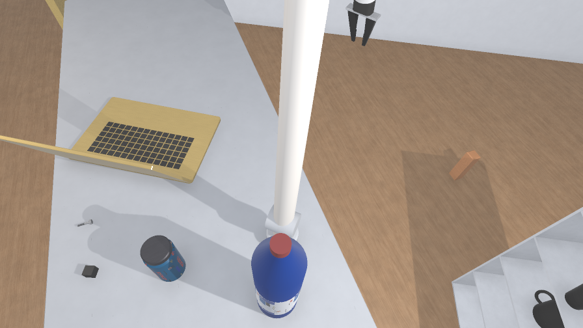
What is the distance between the camera and the bottle @ (278,274)?
A) 17.7 inches
B) 9.2 inches
C) 4.8 inches
D) 33.8 inches

A

depth of the jar @ (162,258)
A) 65.9 inches
B) 23.2 inches
C) 39.1 inches
D) 111.1 inches

B

how far away is the laptop @ (141,140) from the camera in this shot
A) 70.5 inches
B) 34.9 inches

B

Depth ordering question: the spot at pixel (182,131) in front of the spot at pixel (289,250) relative to the camera?
A) Yes
B) No

B

How far back from the lens is the cube @ (90,271)?
A) 26.3 inches
B) 39.0 inches

A

